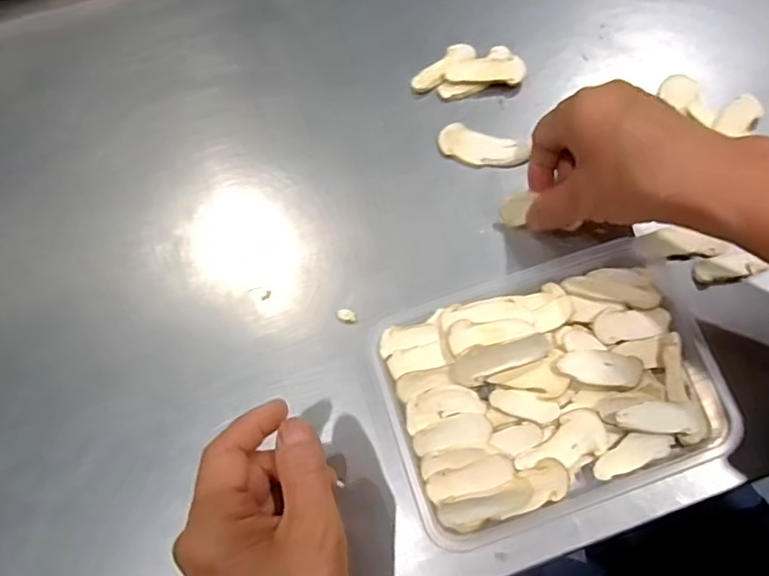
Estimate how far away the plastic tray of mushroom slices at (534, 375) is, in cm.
31.6
